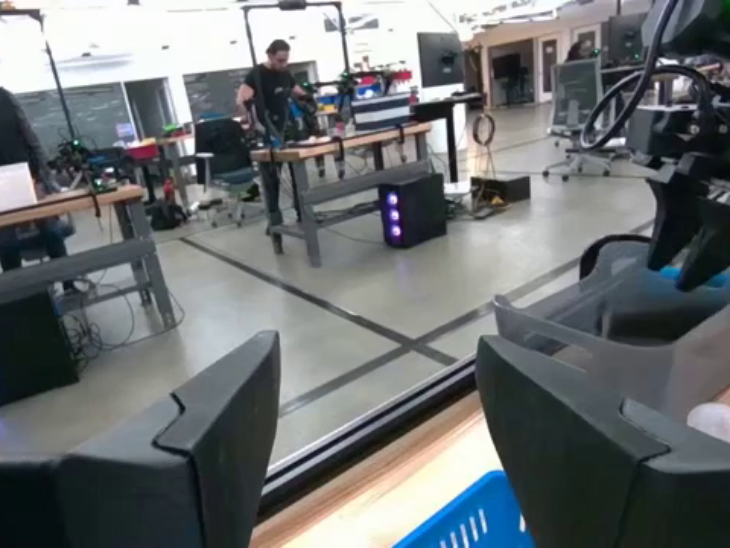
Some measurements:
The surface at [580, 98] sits four hundred nine centimetres from the camera.
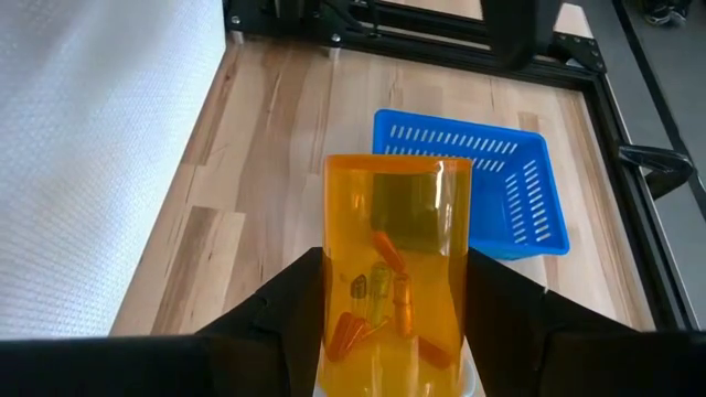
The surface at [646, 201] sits thirty-five centimetres from the camera.
